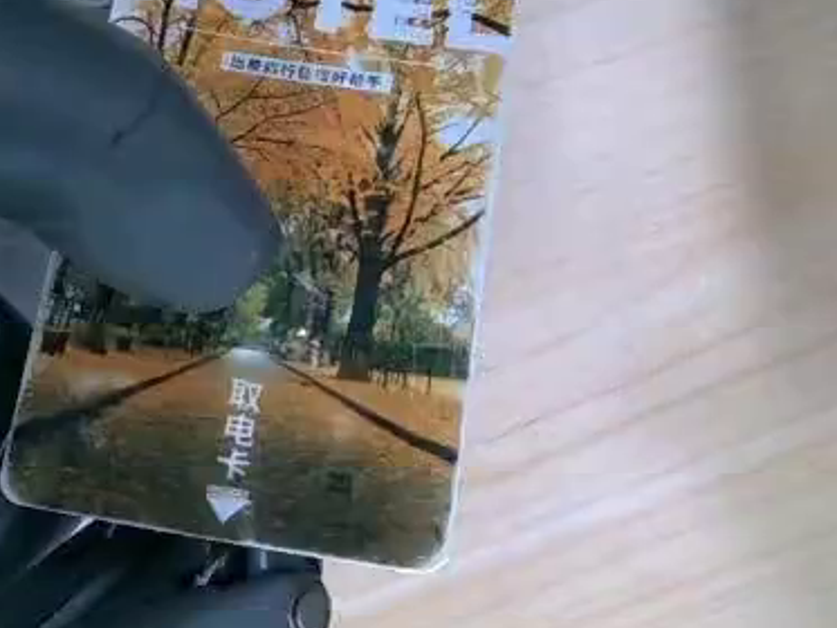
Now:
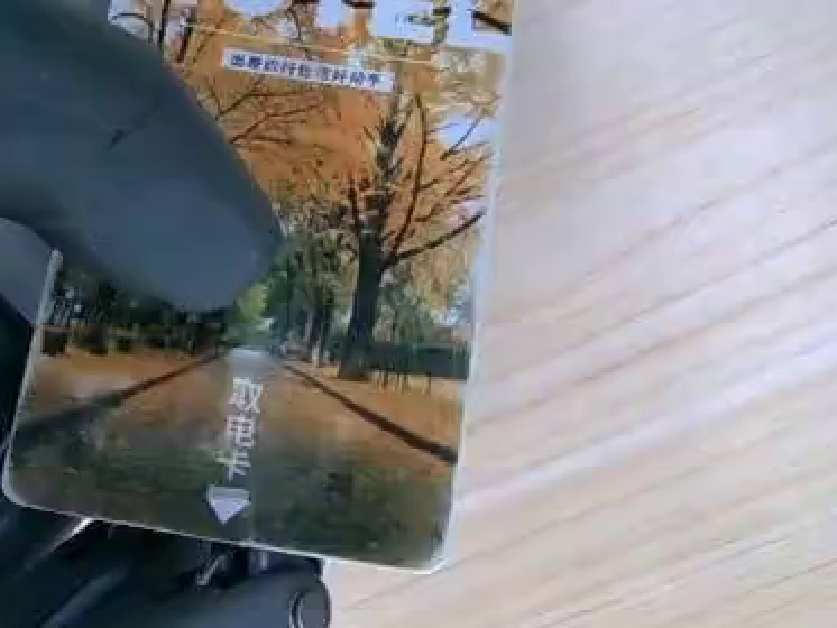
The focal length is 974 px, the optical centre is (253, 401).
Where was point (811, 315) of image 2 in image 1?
[518, 501]
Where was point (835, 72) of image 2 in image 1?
[528, 296]
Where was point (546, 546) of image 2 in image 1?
out of view
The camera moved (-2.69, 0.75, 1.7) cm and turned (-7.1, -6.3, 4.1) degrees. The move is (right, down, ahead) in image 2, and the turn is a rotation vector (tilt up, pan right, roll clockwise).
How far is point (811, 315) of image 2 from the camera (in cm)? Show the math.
Match in image 1: (518, 501)
Lens distortion: small
With the camera's turn undone = (518, 501) rotated by (7.1, 6.3, -4.1) degrees = (638, 358)
Parallax in x = 638 - 811 = -173 px
Pixels from centre = 638 - 253 = 385 px
Depth = (focal length * move right - pixels from centre * move ahead) / parallax = (974 * (-2.69) - 385 * 1.7) / (-173) = (-2620.06 - 654.5) / (-173) = -3274.56 / (-173) = 18.9 cm
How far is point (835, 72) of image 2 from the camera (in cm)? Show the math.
Match in image 1: (528, 296)
Lens distortion: small
With the camera's turn undone = (528, 296) rotated by (7.1, 6.3, -4.1) degrees = (643, 140)
Parallax in x = 643 - 835 = -192 px
Pixels from centre = 643 - 253 = 390 px
Depth = (focal length * move right - pixels from centre * move ahead) / parallax = (974 * (-2.69) - 390 * 1.7) / (-192) = (-2620.06 - 663) / (-192) = -3283.06 / (-192) = 17.1 cm
